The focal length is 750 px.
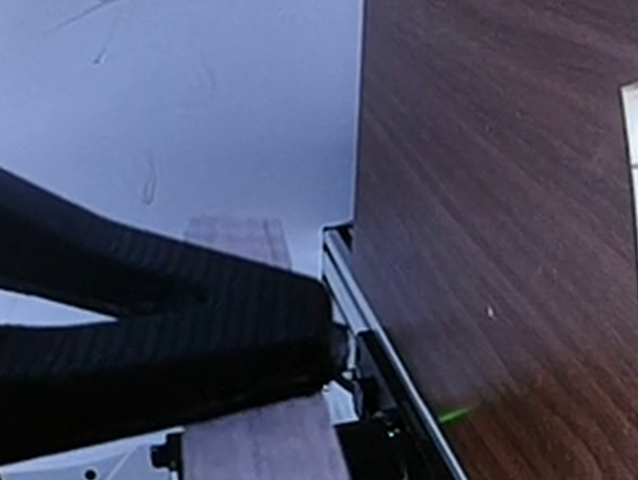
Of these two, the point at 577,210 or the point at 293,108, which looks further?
the point at 293,108

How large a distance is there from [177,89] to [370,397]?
25.4 centimetres

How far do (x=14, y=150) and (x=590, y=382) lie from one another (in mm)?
430

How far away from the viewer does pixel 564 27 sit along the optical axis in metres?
0.24

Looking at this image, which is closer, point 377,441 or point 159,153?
point 377,441

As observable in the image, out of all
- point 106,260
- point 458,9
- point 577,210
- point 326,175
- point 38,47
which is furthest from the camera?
point 326,175

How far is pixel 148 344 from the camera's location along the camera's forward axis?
77mm

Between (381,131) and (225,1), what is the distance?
146 millimetres

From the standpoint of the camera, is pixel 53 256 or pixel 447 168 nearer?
pixel 53 256

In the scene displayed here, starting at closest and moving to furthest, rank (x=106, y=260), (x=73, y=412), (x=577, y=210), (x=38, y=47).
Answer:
(x=73, y=412)
(x=106, y=260)
(x=577, y=210)
(x=38, y=47)

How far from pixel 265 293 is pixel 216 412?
0.02m

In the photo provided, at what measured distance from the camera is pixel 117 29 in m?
0.49

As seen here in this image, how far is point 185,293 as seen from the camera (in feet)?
0.30

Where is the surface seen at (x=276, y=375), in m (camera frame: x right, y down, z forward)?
(-0.005, 0.015, 0.080)

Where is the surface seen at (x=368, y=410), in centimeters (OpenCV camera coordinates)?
(3.4, 11.6, 49.9)

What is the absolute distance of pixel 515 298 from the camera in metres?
0.30

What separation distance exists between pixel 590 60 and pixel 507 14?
0.06 meters

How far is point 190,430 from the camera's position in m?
0.08

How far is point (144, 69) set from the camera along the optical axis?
506mm

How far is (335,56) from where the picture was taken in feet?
1.73

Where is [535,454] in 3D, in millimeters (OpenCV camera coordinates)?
(92, 91, 299)

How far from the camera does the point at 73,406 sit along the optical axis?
7.2cm
